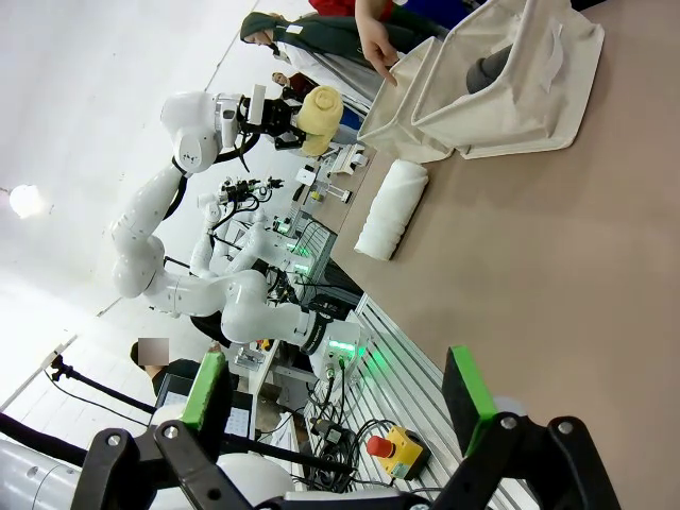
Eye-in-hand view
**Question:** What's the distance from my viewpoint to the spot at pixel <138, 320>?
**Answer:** The depth is 395.1 cm.

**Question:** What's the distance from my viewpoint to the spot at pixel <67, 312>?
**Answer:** The depth is 337.3 cm.

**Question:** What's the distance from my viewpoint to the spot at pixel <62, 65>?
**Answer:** The depth is 335.3 cm.

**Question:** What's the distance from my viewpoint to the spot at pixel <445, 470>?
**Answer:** The depth is 57.1 cm.

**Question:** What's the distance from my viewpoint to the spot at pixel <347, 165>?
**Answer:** The depth is 248.7 cm.

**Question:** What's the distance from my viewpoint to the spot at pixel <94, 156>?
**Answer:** The depth is 375.8 cm.

